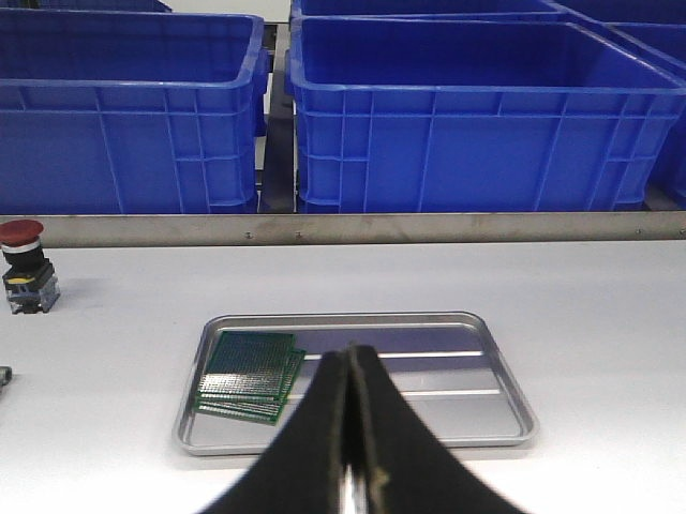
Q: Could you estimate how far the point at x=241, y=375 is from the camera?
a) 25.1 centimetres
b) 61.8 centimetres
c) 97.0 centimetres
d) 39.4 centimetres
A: d
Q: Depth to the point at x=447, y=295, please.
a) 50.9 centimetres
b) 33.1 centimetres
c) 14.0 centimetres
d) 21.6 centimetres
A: a
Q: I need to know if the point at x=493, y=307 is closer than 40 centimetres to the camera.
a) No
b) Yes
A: a
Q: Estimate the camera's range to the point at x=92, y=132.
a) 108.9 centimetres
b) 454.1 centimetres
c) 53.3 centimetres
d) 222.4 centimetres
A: c
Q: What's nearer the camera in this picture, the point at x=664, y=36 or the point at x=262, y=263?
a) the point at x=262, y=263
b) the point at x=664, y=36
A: a
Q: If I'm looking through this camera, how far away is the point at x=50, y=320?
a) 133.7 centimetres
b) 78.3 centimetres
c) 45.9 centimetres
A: c
